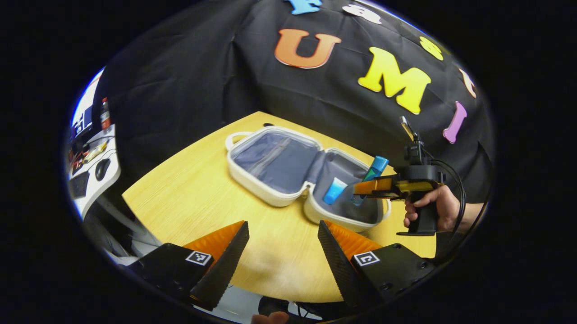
Question: Find the distance between pixel (x=252, y=64) and the camera. Reply in plain English.
Answer: I'd say 0.538 metres.

Question: Checking: how far is pixel (x=293, y=161) from my camera right now? Reply in plain English.
Answer: Close to 0.376 metres.

Question: How far away does pixel (x=186, y=203) sit from the point where this was shot? Reply in plain English.
Answer: Close to 0.231 metres.

Question: What's the camera depth reading for pixel (x=310, y=122)? Reply in plain English.
Answer: I'd say 0.676 metres.

Question: If I'm looking through this camera, how far away is pixel (x=313, y=211)? Reply in plain English.
Answer: The depth is 0.253 metres.

Question: Between pixel (x=186, y=203) and pixel (x=310, y=122), what's the distance? Reply in plain English.
Answer: Roughly 0.638 metres in a straight line.

Question: Give me the range from the camera to pixel (x=354, y=211). Reply in plain English.
Answer: 0.329 metres.

